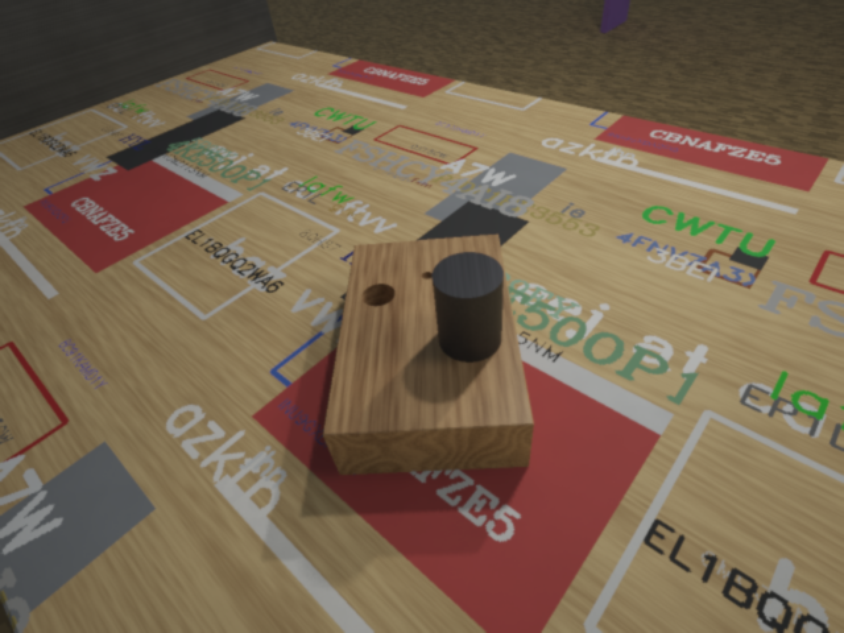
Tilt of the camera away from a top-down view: 46 deg
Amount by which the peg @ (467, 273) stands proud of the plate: 4.2 cm
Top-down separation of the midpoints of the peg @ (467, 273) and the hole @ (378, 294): 6.1 cm
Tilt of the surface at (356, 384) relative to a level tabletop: 0 deg
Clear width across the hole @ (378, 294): 1.9 cm
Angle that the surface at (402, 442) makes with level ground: 90 deg
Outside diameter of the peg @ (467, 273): 3.1 cm
